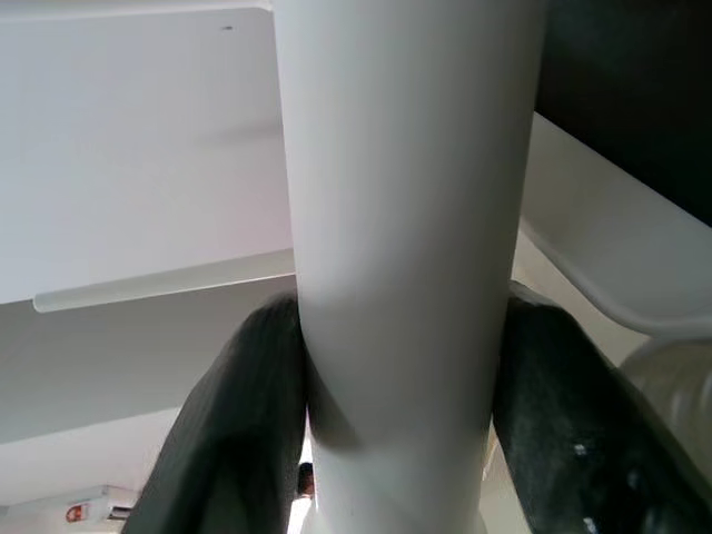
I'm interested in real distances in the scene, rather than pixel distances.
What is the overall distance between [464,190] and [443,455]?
0.157 feet

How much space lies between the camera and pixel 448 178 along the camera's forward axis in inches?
2.42

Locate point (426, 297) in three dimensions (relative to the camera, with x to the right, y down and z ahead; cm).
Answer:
(1.0, 0.6, 6.6)

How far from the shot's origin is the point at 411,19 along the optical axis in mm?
55

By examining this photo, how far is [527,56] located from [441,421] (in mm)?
58

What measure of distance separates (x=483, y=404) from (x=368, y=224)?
0.134 ft

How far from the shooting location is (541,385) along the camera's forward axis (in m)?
0.07

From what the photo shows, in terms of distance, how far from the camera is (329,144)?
0.06 metres

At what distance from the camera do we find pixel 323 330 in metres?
0.07

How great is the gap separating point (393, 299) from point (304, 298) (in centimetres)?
1.7

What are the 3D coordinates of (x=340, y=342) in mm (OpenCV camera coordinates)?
(-3, 14, 71)

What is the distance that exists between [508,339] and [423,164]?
0.115ft

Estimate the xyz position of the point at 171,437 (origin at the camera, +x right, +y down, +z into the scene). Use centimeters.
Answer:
(-2.6, 2.6, 6.2)

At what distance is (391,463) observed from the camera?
7.8cm

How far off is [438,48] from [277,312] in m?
0.05

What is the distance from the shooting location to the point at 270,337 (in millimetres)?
72

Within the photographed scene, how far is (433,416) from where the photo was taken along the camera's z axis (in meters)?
0.07

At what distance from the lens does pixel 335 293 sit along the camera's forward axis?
6.9 cm
